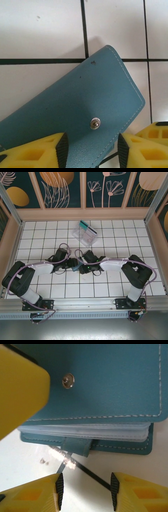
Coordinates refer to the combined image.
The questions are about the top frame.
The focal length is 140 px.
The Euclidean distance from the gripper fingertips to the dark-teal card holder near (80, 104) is 25 millimetres.
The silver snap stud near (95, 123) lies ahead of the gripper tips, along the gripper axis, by 14 millimetres.
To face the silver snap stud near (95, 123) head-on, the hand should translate 2 millimetres to the right and 2 millimetres up.
